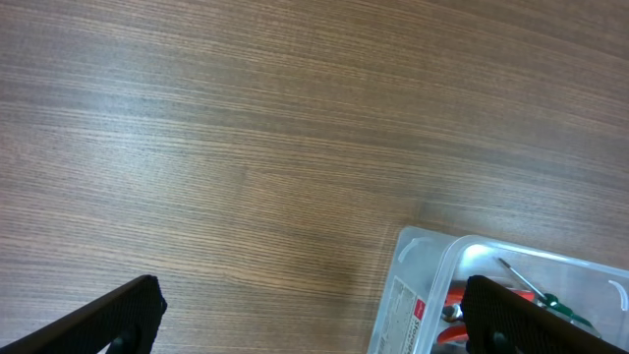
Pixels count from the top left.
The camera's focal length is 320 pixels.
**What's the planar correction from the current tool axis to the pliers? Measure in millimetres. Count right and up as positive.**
[130, -185]

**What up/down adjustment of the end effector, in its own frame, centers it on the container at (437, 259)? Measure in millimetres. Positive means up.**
-67

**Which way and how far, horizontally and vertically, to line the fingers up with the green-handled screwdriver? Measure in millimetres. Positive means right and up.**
[235, -177]

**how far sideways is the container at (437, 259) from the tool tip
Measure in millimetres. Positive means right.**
81

